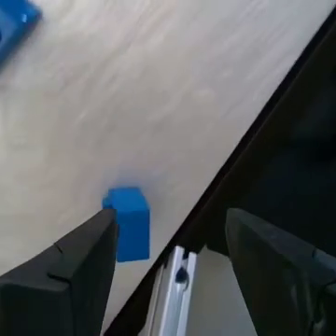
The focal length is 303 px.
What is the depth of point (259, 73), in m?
0.18
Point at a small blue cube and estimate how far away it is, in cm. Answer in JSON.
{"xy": [128, 221], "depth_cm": 15.9}
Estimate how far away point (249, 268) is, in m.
0.08
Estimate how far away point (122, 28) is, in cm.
15.8
